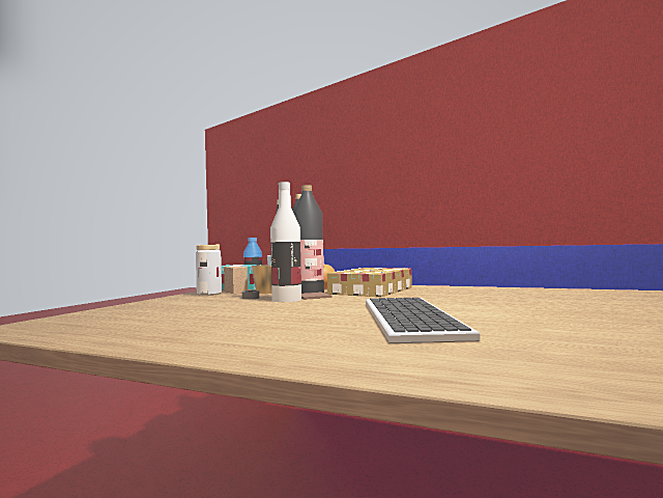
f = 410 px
1. Find the depth of the jar at (208,270). Answer in meters.
1.162 m.
2. Straight-line distance, the box at (369,281) to the bottle at (310,242)? Answer in meters.
0.200 m.
3. Any idea how far the cup at (262,278) is from the jar at (208,270)? Answer in meters.
0.155 m.
4. What distance separates the spot at (278,265) from the spot at (600,408)? Answer in meters.
0.764 m.
5. Distance of the spot at (247,382) relative to the spot at (268,387)? Answer in meters.
0.029 m.
6. Depth to the box at (369,281), please. Answer in meters.
1.076 m.
7. What distance is the bottle at (310,242) from the camera at? Answer in meters.
1.135 m.
8. What's the as-the-crow-flies distance from the spot at (421,277) to the spot at (277,300)? Answer in meters.
0.826 m.
